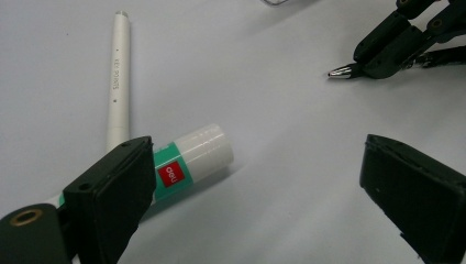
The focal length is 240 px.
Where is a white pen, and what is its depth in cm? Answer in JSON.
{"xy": [118, 83], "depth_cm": 16.0}
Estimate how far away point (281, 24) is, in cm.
22.2
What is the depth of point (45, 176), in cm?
13.7
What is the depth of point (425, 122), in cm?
17.3
